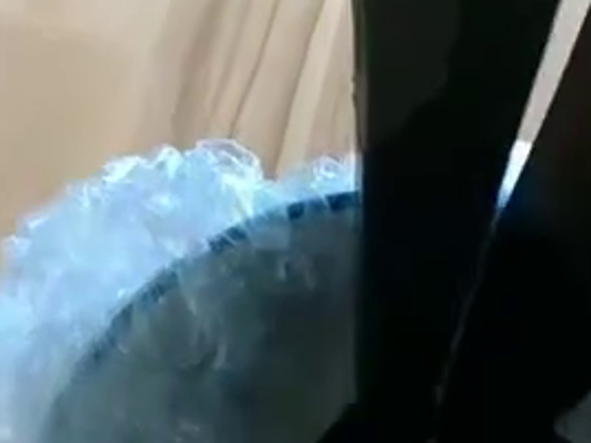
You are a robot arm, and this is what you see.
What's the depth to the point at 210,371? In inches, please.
3.8 inches.
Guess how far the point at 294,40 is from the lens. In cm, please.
17.4 centimetres.
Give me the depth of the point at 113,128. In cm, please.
16.9 centimetres.
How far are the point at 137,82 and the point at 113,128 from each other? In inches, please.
0.5 inches.
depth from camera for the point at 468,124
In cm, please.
6.0 centimetres.
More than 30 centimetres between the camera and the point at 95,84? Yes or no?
No.
